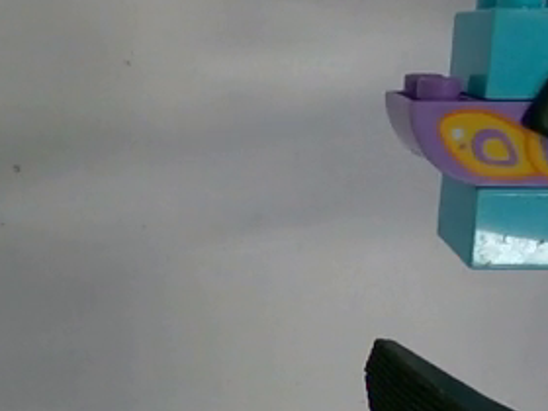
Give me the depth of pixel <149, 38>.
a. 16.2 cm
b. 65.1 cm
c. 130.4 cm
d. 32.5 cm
d.
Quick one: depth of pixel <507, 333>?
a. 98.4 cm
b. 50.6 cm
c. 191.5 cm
b.
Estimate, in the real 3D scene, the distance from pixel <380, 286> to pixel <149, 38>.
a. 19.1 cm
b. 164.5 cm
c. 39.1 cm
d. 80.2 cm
a.
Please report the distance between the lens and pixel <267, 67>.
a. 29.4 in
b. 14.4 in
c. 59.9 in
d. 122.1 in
b.
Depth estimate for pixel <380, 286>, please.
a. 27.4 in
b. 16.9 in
b.
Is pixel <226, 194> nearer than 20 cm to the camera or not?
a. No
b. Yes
a.
